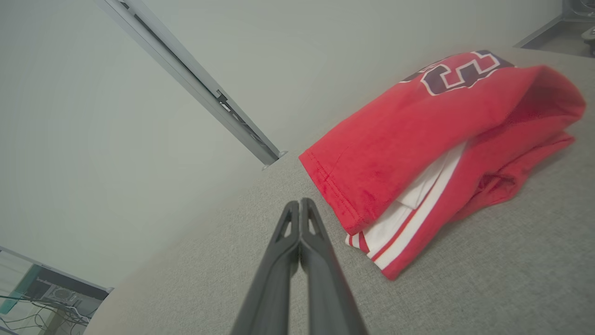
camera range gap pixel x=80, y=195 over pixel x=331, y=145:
48.6 cm
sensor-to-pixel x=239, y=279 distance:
28.4 cm
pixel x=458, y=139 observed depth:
15.8 cm
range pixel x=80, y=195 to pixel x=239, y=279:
79.1 cm
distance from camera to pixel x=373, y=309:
17.8 cm
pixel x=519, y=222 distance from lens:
15.6 cm
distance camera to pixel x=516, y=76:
15.6 cm
